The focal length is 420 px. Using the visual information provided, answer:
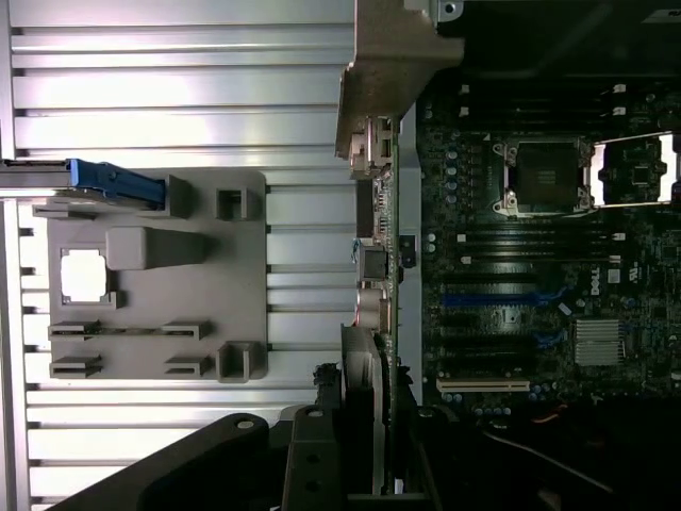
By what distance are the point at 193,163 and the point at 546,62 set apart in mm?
341

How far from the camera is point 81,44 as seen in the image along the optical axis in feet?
1.361

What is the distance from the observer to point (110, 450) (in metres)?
0.431

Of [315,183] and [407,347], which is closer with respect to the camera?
[407,347]

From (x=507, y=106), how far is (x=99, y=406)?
0.503 m

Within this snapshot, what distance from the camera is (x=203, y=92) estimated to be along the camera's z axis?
414mm

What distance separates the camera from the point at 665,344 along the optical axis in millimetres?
403

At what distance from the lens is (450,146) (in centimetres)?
39.5

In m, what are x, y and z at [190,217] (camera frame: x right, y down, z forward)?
(-0.147, -0.043, 0.415)

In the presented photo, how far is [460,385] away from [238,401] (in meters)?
0.221

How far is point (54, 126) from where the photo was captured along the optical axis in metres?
0.419

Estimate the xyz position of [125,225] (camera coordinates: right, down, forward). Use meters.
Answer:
(-0.213, -0.035, 0.414)

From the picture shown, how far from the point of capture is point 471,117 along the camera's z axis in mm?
390

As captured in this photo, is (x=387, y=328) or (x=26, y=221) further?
(x=26, y=221)

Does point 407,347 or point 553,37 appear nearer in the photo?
point 407,347

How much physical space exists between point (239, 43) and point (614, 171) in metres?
0.384

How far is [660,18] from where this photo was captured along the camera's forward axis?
0.289 meters

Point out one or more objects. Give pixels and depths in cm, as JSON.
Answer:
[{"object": "gpu", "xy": [366, 368], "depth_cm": 13.1}]
